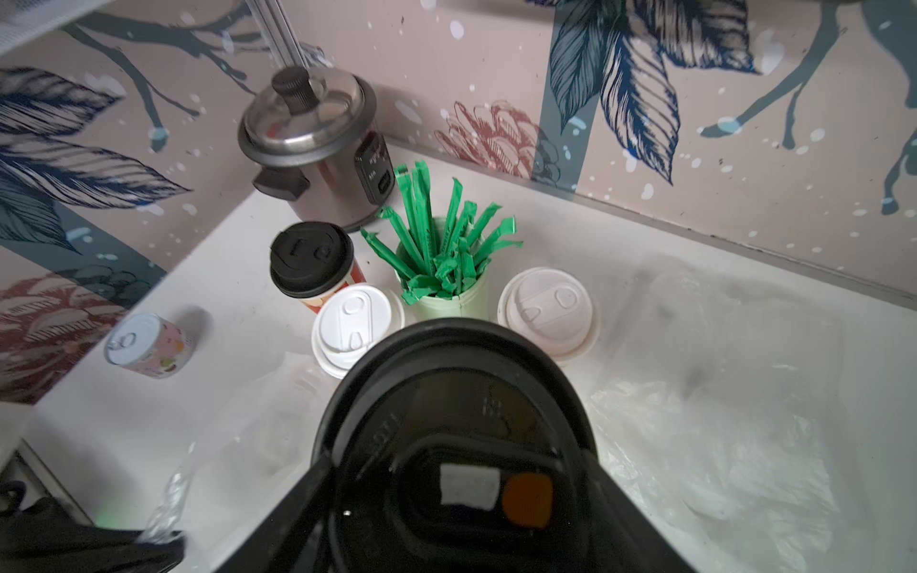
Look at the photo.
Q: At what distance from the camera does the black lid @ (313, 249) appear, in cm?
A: around 33.6 cm
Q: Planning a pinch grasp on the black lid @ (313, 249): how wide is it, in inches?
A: around 3.2 in
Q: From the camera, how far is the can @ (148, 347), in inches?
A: around 17.2 in
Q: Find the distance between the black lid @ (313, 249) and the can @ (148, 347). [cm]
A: around 31.2 cm
